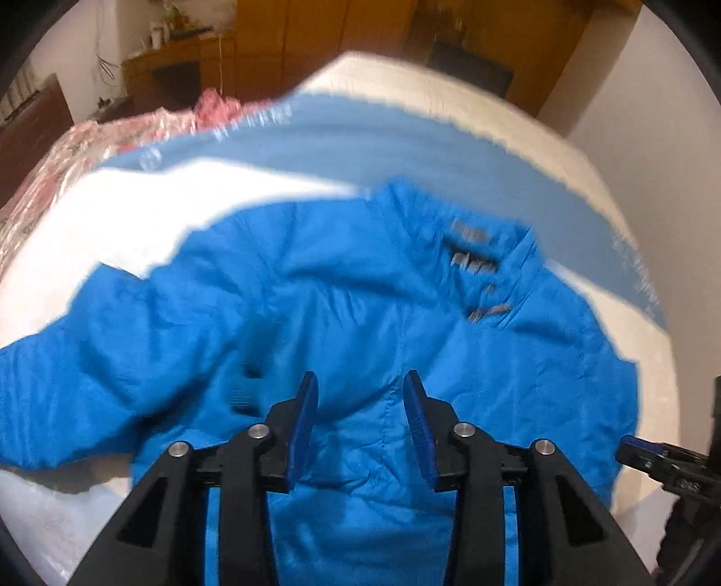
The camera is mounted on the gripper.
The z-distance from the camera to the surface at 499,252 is twenty-five centimetres.
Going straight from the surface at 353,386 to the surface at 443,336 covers eight centimetres.
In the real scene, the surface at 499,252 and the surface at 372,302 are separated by fifteen centimetres, point to point.
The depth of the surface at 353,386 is seventeen centimetres.
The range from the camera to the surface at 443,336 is twenty centimetres.
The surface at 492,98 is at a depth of sixty-one centimetres.
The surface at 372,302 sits twenty centimetres from the camera.
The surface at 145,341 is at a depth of fourteen centimetres.
